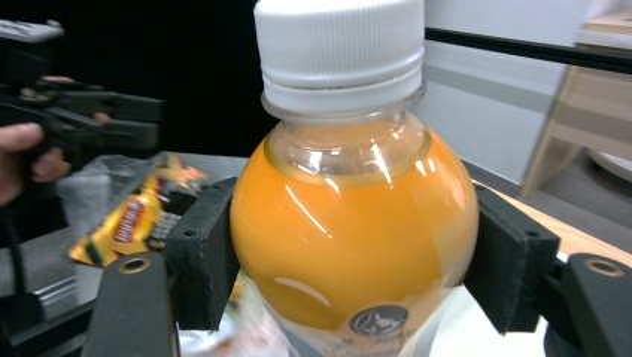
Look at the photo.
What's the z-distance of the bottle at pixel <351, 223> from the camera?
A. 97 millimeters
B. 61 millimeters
B.
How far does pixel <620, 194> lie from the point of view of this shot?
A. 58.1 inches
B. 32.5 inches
A.
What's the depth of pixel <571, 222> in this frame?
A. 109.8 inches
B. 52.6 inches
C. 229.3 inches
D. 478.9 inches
B.
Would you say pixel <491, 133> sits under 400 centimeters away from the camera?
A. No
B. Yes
B.
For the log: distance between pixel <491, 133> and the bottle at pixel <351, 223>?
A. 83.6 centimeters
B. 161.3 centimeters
B.
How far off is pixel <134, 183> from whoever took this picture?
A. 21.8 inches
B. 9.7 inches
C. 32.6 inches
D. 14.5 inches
D.
